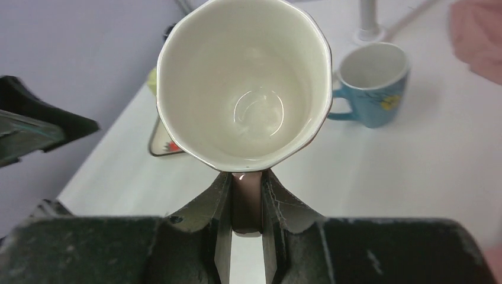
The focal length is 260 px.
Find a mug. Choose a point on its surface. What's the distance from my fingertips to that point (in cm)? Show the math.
Where the fingertips would meet: pixel (246, 171), depth ≈ 15.0 cm
Mug: pixel (373, 70), depth ≈ 34.8 cm
Forward = object depth - fingertip depth = 34.8 - 15.0 = 19.8 cm
Right of the fingertips ≈ 17.1 cm
Down from the fingertips ≈ -11.5 cm
Straight-line distance = √(forward² + right² + down²) = √(19.8² + 17.1² + (-11.5)²) = 28.6 cm
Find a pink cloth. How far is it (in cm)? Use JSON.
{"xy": [475, 14], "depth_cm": 36.5}
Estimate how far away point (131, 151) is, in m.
0.610
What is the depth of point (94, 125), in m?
0.319
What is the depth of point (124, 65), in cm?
76.3
